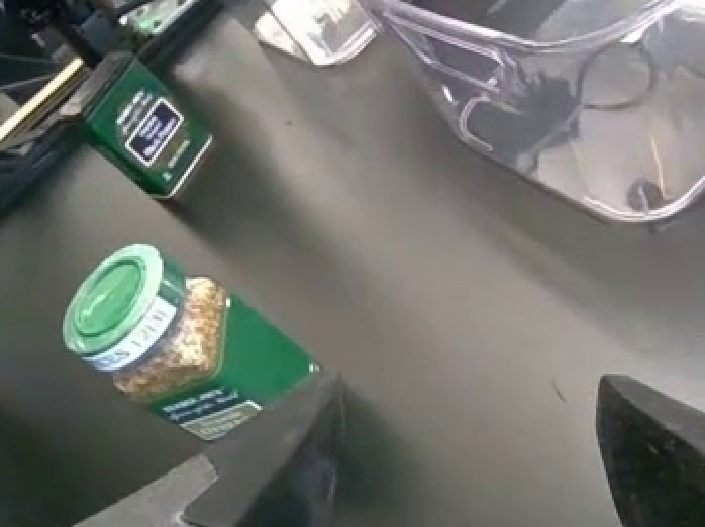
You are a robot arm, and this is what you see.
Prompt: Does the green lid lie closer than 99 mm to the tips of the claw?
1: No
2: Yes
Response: 1

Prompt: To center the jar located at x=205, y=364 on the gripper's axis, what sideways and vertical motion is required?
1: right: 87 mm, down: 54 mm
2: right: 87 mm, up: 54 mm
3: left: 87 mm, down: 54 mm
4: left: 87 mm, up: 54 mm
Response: 3

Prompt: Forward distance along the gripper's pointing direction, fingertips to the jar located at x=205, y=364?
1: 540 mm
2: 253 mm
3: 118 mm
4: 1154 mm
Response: 3

